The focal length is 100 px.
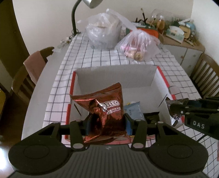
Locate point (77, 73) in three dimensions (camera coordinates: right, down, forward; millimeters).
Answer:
(-97, -57, 310)

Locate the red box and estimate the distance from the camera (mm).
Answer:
(164, 78), 279 mm

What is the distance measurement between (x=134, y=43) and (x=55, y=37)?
0.773 metres

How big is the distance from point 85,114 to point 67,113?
0.378 ft

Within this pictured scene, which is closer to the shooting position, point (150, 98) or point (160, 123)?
point (160, 123)

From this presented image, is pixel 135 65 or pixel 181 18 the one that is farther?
pixel 181 18

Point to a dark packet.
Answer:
(152, 118)

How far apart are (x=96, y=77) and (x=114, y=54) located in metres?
0.255

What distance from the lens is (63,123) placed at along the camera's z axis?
0.306m

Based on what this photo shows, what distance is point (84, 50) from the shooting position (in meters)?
0.581

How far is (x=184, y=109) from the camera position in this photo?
0.128 meters

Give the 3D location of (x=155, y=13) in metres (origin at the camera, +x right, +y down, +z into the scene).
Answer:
(0.409, -0.675, 0.622)

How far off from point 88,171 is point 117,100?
109 millimetres

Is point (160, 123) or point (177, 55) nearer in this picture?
point (160, 123)

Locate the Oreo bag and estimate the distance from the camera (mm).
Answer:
(108, 108), 130 mm

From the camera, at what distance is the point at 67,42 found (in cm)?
66.7

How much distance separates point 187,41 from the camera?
0.684 m

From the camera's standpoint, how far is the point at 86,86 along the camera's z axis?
0.361 m

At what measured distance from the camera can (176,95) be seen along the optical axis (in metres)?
0.355

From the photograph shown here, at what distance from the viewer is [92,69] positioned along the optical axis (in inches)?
12.22
